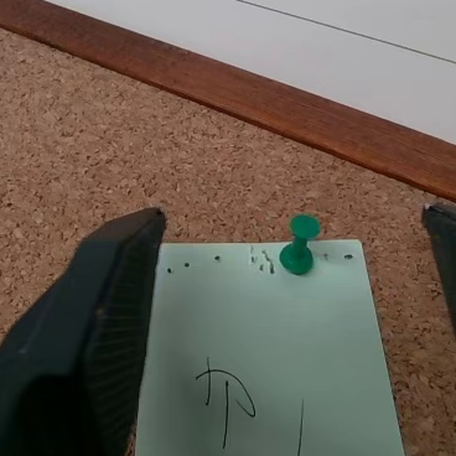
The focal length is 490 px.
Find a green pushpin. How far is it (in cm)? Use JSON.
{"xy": [298, 244], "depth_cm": 11.2}
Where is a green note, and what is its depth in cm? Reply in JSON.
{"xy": [273, 376], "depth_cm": 10.0}
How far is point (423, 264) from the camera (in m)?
0.117
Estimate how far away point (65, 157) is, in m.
0.134
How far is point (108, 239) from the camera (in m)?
0.084
